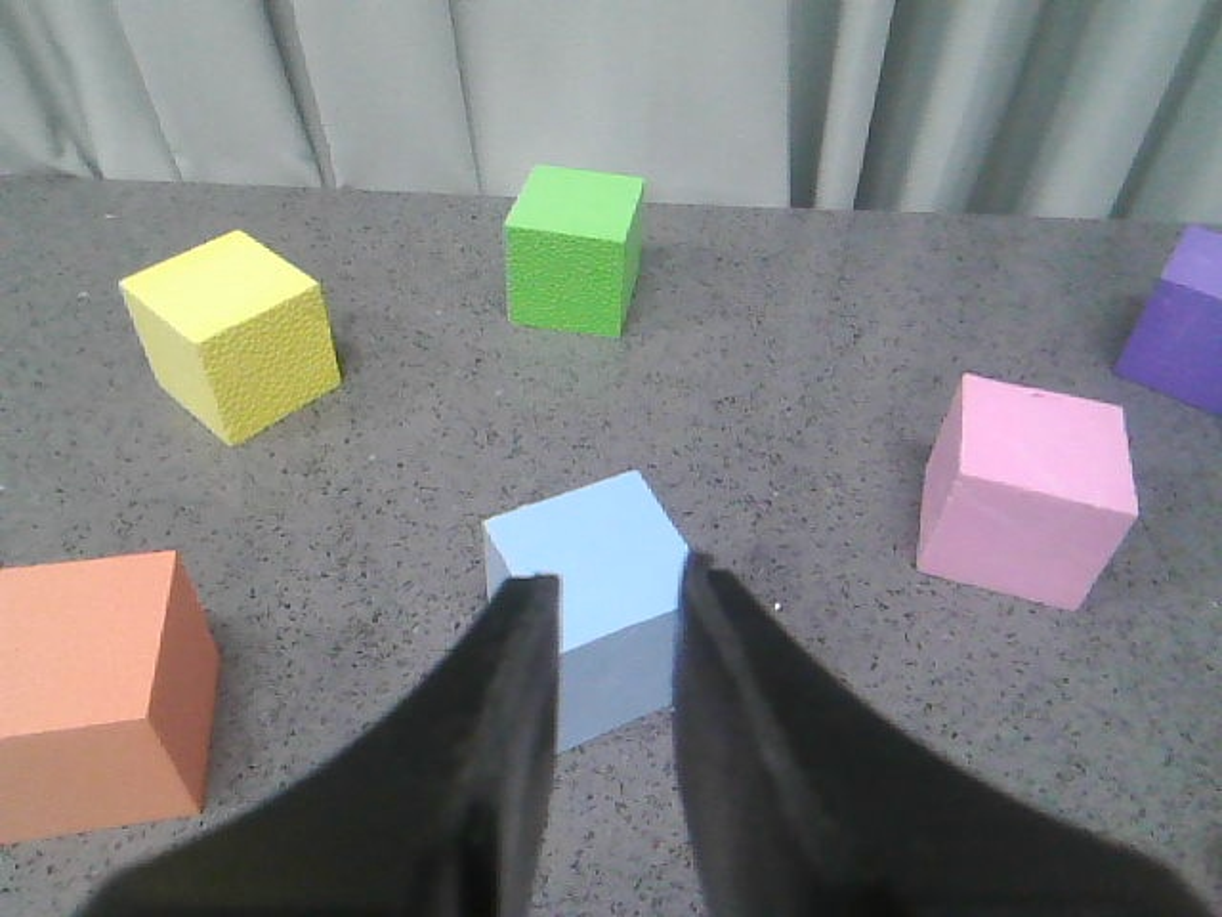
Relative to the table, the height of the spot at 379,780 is 23.9 centimeters.
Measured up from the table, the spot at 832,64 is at 8.5 centimeters.
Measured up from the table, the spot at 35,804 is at 2.3 centimeters.
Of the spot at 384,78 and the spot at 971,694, the spot at 971,694 is lower.
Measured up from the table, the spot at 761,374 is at 0.0 centimeters.
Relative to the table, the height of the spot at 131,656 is 6.2 centimeters.
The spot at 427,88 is 6.9 centimeters above the table.
